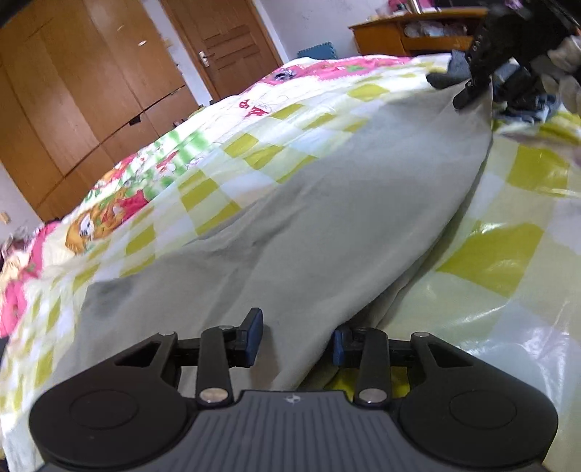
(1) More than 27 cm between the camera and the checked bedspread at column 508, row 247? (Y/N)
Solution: N.
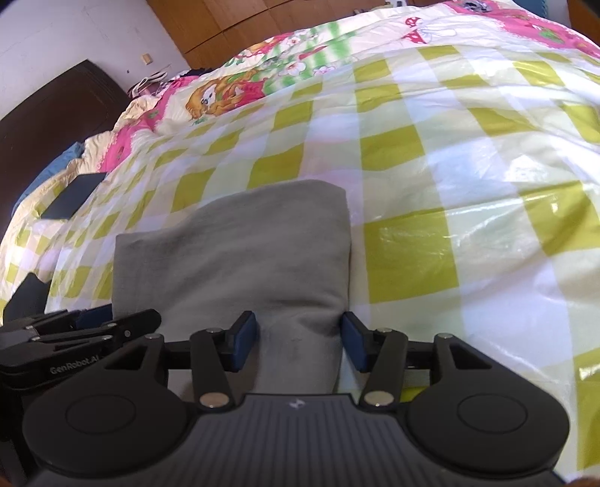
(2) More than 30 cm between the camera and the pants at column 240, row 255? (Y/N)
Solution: N.
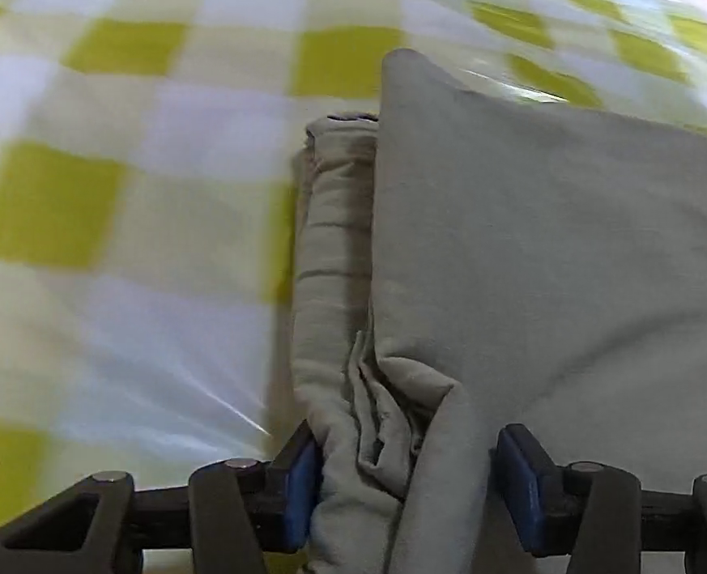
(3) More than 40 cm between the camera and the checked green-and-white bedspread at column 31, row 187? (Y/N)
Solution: N.
